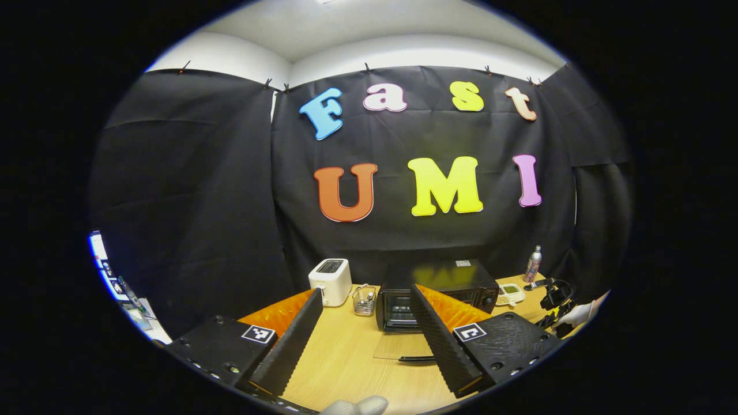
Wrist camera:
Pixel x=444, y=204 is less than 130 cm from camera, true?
yes
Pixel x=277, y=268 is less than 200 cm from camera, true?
yes
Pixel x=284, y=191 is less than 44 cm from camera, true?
no
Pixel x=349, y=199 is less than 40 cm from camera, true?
no
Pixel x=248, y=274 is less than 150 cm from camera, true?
yes
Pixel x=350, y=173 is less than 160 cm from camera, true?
yes
